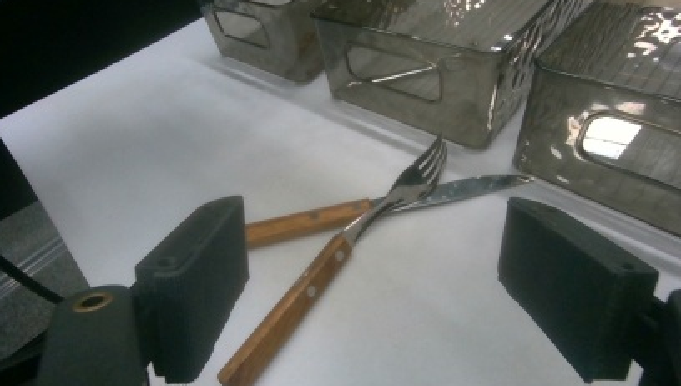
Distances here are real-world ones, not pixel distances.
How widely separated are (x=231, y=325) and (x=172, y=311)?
153 mm

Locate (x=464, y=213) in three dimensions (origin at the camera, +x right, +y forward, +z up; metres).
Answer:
(0.078, 0.228, -0.013)

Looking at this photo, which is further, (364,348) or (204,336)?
(364,348)

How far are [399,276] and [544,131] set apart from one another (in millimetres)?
118

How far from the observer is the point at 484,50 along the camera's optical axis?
204 millimetres

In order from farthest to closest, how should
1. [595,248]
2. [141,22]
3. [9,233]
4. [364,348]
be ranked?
1. [9,233]
2. [141,22]
3. [364,348]
4. [595,248]

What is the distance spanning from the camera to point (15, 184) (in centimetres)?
122.1

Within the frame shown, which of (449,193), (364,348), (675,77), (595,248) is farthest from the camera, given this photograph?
(675,77)

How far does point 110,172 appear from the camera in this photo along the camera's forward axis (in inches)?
12.47

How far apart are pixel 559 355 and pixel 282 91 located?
0.992 ft

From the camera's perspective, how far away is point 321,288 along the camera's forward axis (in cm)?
20.5

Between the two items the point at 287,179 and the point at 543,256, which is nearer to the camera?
the point at 543,256

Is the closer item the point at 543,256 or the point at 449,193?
the point at 543,256

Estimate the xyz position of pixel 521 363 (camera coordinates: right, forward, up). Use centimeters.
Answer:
(8.4, 16.8, -7.9)

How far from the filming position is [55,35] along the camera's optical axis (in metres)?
0.95

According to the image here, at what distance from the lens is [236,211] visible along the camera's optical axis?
0.296ft

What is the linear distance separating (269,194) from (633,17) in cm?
35.5

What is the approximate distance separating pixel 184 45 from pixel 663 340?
52.2cm

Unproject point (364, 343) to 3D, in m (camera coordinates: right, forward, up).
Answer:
(0.012, 0.186, -0.077)

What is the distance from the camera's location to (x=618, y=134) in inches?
7.04

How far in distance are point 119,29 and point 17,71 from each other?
0.28 metres

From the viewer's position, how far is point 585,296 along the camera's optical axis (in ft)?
0.23

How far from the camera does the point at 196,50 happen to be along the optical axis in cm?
44.7
